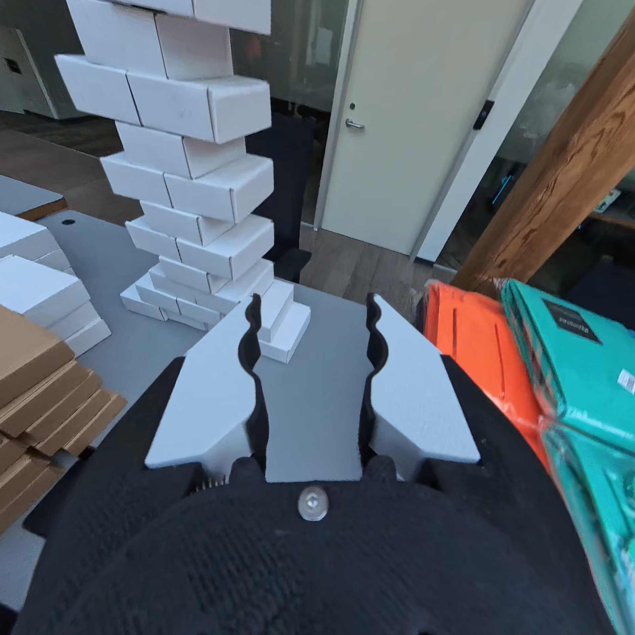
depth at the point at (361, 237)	2574 mm
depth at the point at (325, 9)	1652 mm
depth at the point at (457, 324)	534 mm
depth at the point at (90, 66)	312 mm
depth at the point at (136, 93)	316 mm
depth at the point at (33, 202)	861 mm
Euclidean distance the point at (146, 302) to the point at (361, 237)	2246 mm
